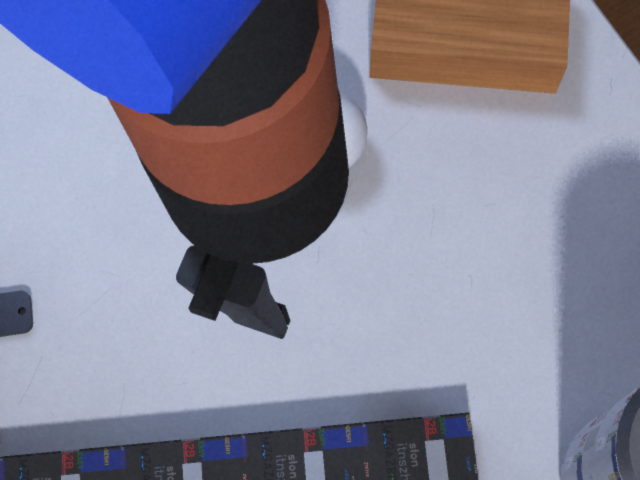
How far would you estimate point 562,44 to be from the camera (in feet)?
1.88

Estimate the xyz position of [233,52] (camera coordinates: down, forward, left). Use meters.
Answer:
(-0.039, 0.243, 0.018)

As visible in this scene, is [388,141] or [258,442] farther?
[388,141]

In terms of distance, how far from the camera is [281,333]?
0.44m

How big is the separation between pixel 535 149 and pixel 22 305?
10.56 inches

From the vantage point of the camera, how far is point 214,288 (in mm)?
359

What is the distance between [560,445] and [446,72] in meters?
0.19

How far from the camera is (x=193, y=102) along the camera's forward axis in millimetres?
260

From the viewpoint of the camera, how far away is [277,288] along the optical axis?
0.57 metres

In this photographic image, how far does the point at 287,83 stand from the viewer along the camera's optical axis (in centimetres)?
27.0

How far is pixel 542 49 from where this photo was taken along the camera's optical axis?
22.58 inches

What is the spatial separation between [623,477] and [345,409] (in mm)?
162

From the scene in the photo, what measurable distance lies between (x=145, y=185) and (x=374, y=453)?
17.9cm

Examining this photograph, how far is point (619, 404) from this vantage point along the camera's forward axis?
17.97 inches

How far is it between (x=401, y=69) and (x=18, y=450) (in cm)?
26.6

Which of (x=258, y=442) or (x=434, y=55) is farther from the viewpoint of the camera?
(x=434, y=55)

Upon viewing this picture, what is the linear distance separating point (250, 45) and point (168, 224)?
348mm

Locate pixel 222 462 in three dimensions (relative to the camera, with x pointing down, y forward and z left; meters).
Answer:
(0.102, 0.533, 0.045)

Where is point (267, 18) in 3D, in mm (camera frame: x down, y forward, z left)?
(-46, 240, 11)

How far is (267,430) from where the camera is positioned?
0.55 meters
